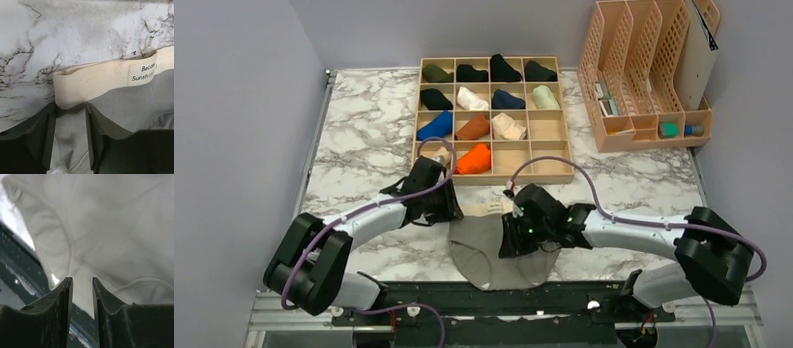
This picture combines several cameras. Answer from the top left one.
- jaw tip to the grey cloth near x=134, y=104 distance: 10.5 cm
